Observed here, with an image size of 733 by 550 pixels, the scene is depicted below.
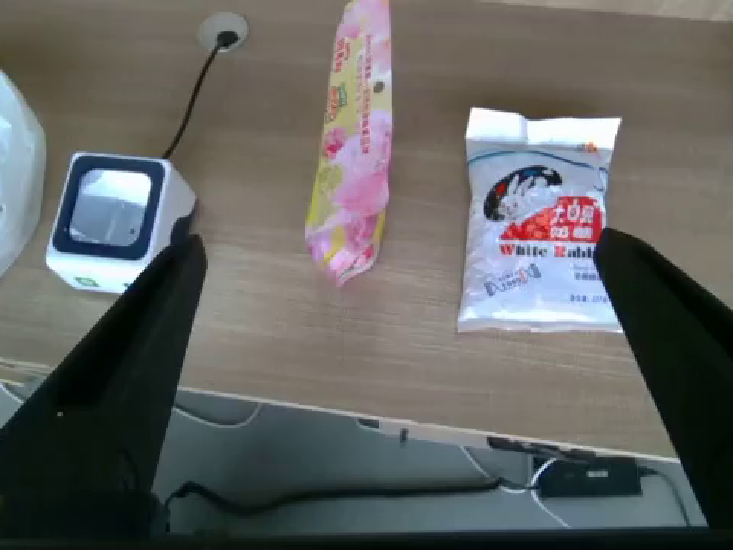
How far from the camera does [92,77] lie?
21.58 inches

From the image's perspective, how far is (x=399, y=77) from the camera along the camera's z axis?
54.2 cm

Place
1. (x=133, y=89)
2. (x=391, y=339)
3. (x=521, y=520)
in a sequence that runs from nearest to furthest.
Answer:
(x=391, y=339)
(x=133, y=89)
(x=521, y=520)

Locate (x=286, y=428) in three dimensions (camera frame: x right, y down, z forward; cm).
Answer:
(-17.7, 33.7, 109.3)

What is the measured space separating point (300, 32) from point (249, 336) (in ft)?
1.16

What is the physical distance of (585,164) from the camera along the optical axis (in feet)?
1.49

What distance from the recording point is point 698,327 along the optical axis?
89 millimetres

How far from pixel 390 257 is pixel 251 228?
13.7cm

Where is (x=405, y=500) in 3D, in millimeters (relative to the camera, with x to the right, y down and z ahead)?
(80, 469, 1039)

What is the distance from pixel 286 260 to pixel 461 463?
0.78 metres

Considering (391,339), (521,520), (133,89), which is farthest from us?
(521,520)

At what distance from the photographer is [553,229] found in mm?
432

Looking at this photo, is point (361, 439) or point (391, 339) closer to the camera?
point (391, 339)

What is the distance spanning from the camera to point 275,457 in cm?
107.0

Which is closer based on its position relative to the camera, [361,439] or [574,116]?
[574,116]

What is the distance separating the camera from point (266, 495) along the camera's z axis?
104.0 centimetres

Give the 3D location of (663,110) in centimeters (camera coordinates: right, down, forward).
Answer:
(30.8, -17.1, 52.0)

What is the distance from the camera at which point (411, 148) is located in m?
0.51

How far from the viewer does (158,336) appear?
93 mm

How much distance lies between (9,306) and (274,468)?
0.73 m

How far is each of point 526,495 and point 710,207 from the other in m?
0.76

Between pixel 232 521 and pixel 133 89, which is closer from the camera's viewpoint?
pixel 133 89

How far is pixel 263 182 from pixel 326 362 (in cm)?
19.2
